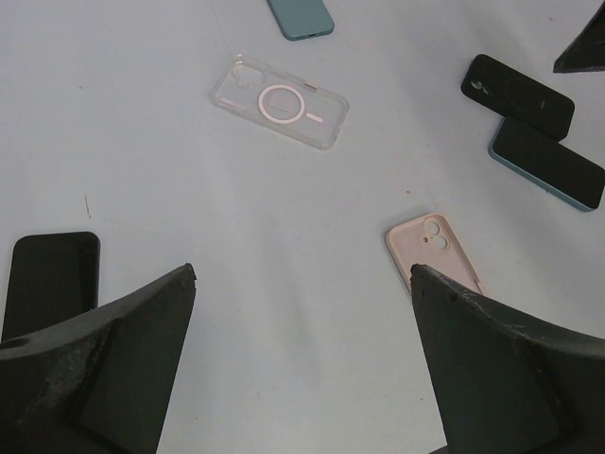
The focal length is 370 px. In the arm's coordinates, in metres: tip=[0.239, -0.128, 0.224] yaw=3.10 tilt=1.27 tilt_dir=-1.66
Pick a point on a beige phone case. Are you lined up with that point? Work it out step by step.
Beige phone case: at (425, 240)
Spot straight below the gripper: (270, 333)
Gap right in the picture: about 0.167 m
Gap up in the picture: about 0.100 m
Picture right, in the arm's axes = (cos(yaw), sin(yaw)) = (cos(3.10), sin(3.10)) = (-0.999, 0.042)
Picture up, in the arm's axes = (-sin(yaw), cos(yaw)) = (-0.042, -0.999)
Move = gap right * picture right + gap up * picture up = 0.167 * (-0.999, 0.042) + 0.100 * (-0.042, -0.999) = (-0.171, -0.093) m
Target = tip + move = (0.239, -0.128) + (-0.171, -0.093) = (0.068, -0.221) m
Distance to move = sqrt((-0.171)^2 + (-0.093)^2) = 0.195 m
Lined up (within 0.02 m)? 0.195 >= 0.02, so no
